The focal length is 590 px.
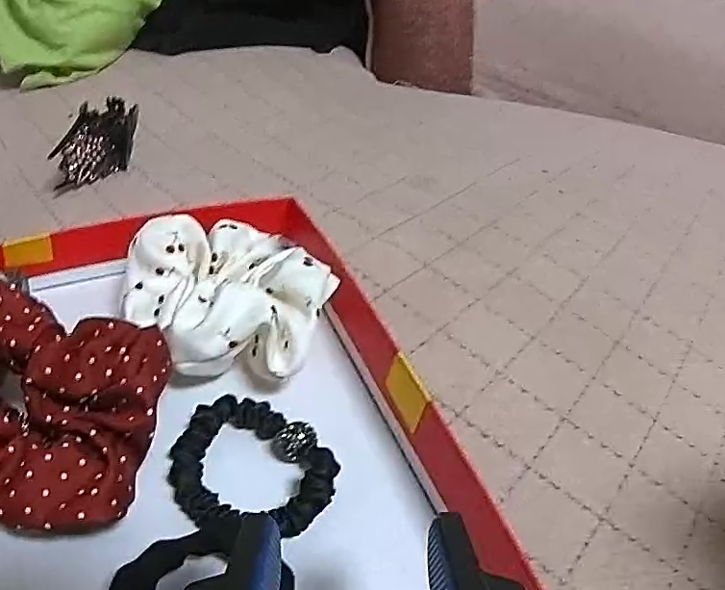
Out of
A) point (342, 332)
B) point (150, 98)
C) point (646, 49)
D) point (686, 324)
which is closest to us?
point (342, 332)

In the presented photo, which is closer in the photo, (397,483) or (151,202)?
(397,483)

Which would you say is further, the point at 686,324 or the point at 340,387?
the point at 686,324

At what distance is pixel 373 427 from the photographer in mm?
213

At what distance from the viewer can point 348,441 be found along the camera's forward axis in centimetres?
20.6

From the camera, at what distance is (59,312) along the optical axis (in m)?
0.244

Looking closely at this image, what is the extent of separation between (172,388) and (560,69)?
1.843ft

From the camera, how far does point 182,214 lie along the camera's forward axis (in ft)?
0.897

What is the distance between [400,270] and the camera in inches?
12.09

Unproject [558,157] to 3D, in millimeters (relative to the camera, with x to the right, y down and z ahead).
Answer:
(160, -117, 464)

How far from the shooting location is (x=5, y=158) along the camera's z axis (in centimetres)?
39.6

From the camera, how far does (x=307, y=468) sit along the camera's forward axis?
0.624 ft

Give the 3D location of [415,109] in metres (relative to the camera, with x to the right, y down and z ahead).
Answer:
(0.049, -0.173, 0.530)

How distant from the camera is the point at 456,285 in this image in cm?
30.3

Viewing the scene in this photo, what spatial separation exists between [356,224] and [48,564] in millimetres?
245

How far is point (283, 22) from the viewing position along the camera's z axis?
610 mm

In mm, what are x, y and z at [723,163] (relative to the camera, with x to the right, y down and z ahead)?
(385, -155, 543)

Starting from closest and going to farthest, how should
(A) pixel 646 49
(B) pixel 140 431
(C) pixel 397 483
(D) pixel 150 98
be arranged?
(B) pixel 140 431 < (C) pixel 397 483 < (D) pixel 150 98 < (A) pixel 646 49

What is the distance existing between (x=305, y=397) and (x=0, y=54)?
1.678ft

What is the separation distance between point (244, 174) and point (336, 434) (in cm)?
22.9

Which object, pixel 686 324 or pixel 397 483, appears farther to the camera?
pixel 686 324

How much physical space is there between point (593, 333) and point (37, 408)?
0.820 ft

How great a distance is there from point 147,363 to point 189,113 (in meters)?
0.337
